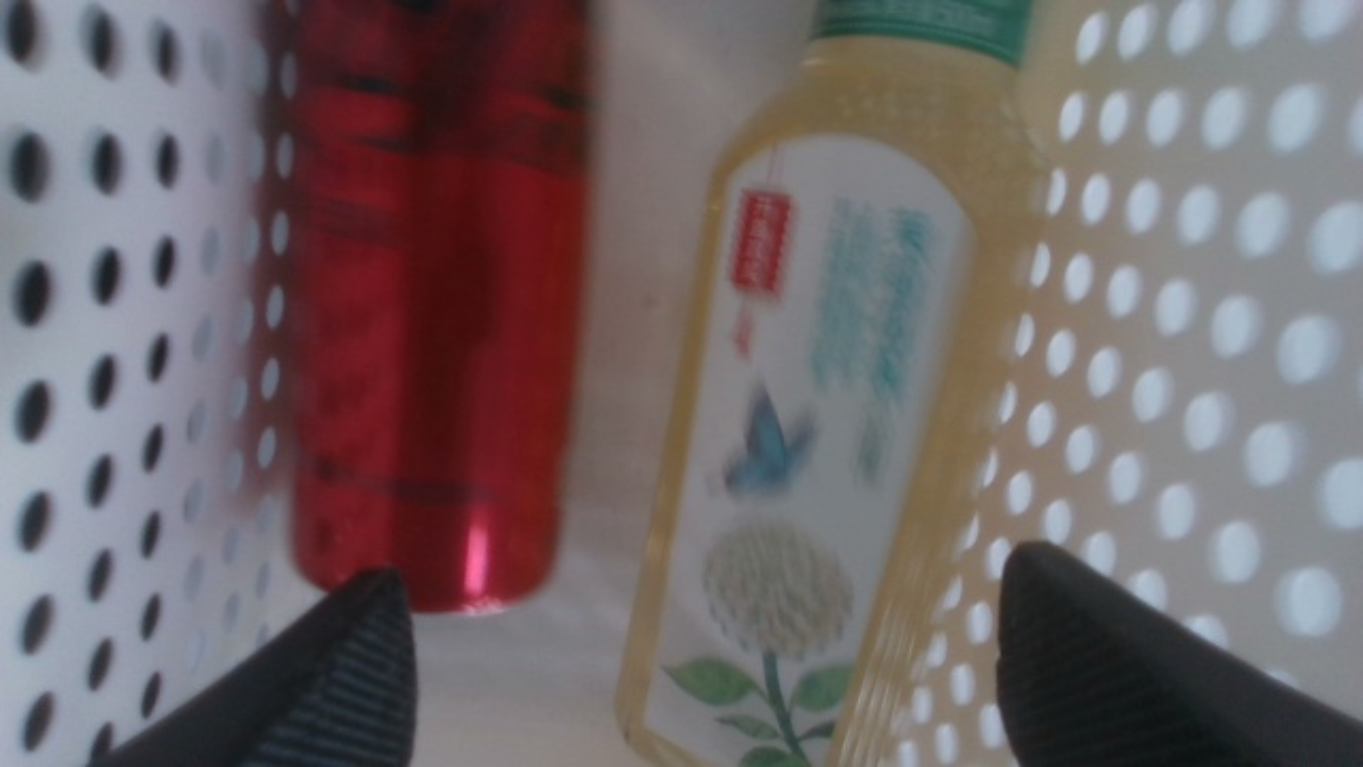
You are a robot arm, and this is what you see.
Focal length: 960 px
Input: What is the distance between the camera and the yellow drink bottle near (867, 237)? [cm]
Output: I'd estimate 17.3 centimetres.
